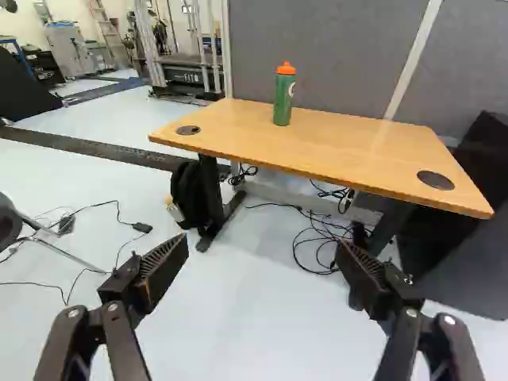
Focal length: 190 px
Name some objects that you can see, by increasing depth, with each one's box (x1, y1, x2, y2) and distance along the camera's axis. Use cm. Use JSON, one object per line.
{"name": "green water bottle", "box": [273, 61, 296, 126], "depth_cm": 68.8}
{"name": "gray partition panel", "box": [229, 0, 427, 117], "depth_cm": 82.9}
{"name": "black backpack", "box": [171, 161, 210, 229], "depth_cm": 106.0}
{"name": "black power adapter", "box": [132, 222, 153, 233], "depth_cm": 121.8}
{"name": "gray metal cabinet", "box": [44, 26, 96, 78], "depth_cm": 386.0}
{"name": "metal ladder", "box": [87, 0, 129, 68], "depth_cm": 516.4}

